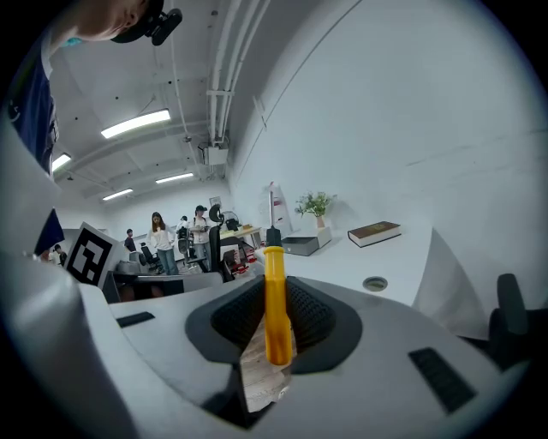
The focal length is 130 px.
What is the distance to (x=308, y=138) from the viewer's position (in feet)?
3.224

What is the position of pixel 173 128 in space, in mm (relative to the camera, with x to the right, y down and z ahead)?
(-2543, -2206, 2318)

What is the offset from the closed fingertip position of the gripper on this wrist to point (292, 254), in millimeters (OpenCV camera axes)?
(93, 147, 589)

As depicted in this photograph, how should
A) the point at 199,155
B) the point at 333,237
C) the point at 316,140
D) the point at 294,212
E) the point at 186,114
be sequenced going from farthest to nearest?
the point at 199,155 → the point at 186,114 → the point at 294,212 → the point at 316,140 → the point at 333,237

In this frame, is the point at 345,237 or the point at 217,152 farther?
the point at 217,152

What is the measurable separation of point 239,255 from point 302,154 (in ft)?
5.377

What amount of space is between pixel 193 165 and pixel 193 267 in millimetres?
3573

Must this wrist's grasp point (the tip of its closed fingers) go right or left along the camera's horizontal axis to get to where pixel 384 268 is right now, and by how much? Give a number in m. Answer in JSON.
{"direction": "right", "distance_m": 0.344}

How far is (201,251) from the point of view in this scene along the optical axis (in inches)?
99.88

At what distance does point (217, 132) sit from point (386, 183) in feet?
9.658

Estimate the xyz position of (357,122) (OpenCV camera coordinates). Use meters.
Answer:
(0.482, -0.571, 0.599)

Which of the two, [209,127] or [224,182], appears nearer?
[209,127]

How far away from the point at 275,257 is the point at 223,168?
5563 millimetres

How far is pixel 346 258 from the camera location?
0.478m

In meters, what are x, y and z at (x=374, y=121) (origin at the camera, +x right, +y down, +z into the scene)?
(0.536, -0.529, 0.513)

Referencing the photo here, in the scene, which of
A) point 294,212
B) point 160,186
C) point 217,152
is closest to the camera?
point 294,212

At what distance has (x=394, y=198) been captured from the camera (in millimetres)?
560

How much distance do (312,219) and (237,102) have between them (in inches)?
111.99

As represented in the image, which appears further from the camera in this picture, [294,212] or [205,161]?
[205,161]

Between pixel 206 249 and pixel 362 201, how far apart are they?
9.497 ft

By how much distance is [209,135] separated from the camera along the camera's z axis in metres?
2.688

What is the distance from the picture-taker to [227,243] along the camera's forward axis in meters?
2.064

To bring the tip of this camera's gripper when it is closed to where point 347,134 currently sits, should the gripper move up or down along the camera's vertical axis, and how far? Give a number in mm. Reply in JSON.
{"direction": "up", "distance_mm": 587}

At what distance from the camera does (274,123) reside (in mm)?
1329

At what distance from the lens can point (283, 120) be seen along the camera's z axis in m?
1.179

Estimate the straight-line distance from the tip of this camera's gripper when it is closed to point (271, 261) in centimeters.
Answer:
1.5

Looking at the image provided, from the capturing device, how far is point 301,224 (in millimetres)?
1406
